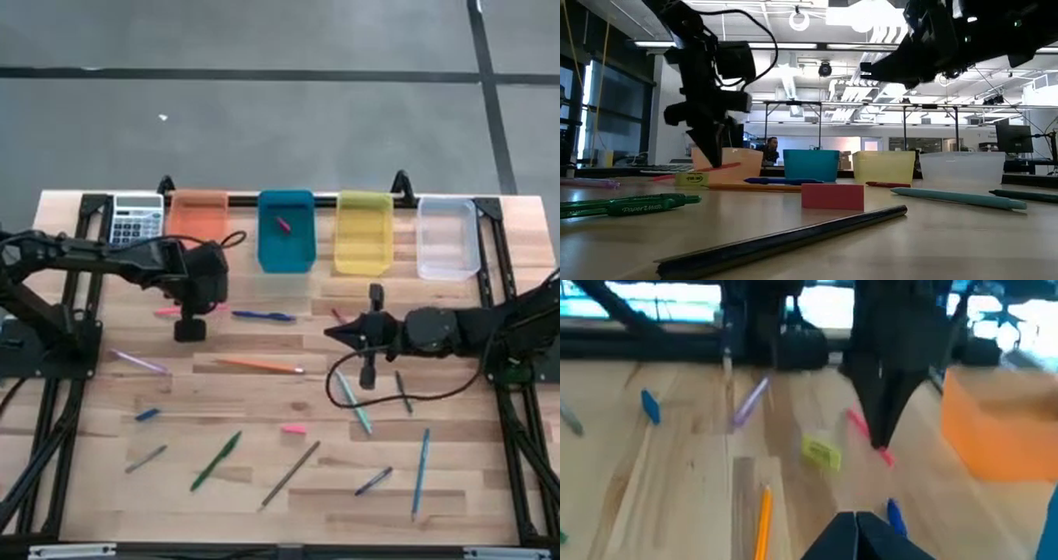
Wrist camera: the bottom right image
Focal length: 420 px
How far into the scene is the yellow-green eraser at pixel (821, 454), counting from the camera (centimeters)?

Around 40.3 centimeters.

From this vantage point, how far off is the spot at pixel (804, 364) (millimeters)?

It's about 591 millimeters away.

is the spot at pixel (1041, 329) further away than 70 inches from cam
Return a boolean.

True

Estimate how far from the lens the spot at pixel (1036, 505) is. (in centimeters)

Roughly 37.6 centimeters from the viewpoint.

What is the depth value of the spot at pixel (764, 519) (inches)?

Roughly 12.9 inches from the viewpoint.

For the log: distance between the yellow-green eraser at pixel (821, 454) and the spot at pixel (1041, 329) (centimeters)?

374.4 centimeters or so.

